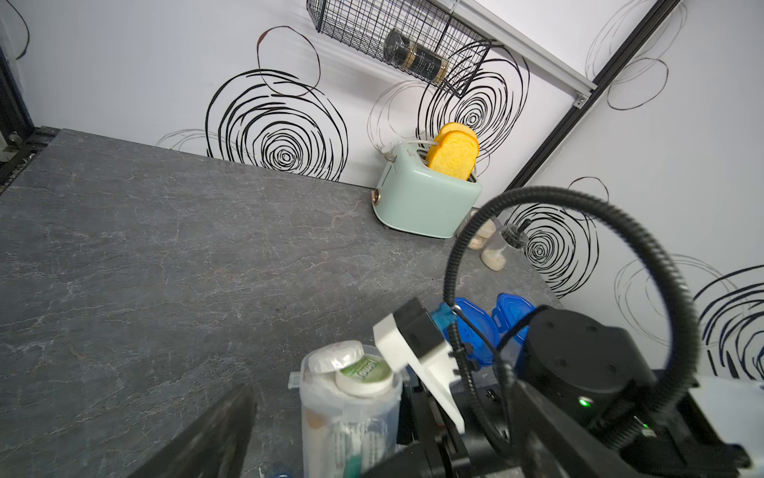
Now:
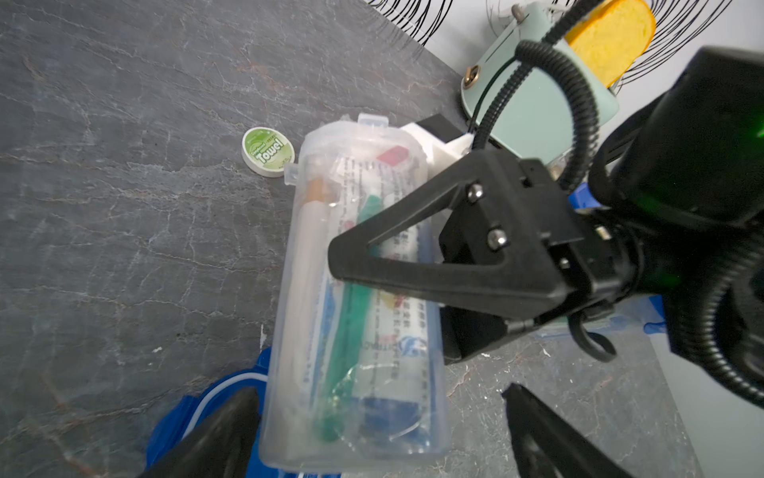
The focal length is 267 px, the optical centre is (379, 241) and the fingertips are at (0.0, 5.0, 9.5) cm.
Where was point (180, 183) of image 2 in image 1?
[183, 387]
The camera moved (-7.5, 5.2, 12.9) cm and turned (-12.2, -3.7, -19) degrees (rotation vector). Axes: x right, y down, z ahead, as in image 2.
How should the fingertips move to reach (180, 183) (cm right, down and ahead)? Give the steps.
In image 1: (183, 387)
Lens distortion: small, but non-square pixels can throw off triangulation
Estimated depth ≈ 20.5 cm
Right of the camera ≈ -15.3 cm
Down from the camera ≈ -4.2 cm
Offset = (right, down, depth) − fingertips = (-15.3, -4.2, 20.5) − (0.0, 5.0, 9.5) = (-15.3, -9.2, 11.0) cm
If I closed now, would that point be between the fingertips? no
